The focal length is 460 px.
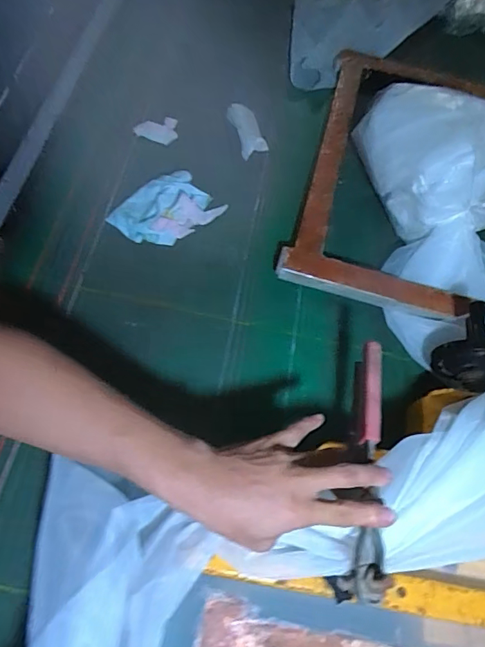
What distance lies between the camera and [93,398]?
39.3 centimetres

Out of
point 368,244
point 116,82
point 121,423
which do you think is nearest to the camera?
point 121,423

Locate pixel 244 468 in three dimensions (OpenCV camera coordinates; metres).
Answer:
(0.002, 0.120, 0.381)

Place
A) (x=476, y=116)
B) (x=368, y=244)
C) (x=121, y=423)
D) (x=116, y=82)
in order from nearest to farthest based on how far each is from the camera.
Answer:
(x=121, y=423) < (x=476, y=116) < (x=368, y=244) < (x=116, y=82)

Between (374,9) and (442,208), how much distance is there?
580 millimetres

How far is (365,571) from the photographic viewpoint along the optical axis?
1.194 ft

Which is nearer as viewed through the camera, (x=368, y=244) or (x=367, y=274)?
(x=367, y=274)

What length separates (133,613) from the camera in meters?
0.378

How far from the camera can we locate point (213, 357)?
610 millimetres

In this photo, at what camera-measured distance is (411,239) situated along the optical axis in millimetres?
678

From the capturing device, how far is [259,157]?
2.461 ft

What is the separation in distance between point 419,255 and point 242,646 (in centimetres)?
51.1

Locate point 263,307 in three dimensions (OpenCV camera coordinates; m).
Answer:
(0.029, -0.023, 0.642)

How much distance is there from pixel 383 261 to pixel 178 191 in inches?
12.89

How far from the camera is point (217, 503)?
1.214ft

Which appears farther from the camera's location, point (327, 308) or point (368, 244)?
point (368, 244)

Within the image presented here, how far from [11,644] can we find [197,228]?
53.1cm

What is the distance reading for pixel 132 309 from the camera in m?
0.626

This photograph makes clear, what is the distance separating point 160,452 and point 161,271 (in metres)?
0.331

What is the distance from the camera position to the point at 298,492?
14.71 inches

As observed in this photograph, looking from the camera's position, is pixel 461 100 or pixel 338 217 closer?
pixel 461 100

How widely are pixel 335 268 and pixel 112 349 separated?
0.319 meters

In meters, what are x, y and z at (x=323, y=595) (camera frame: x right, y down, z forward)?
(0.074, 0.249, 0.423)
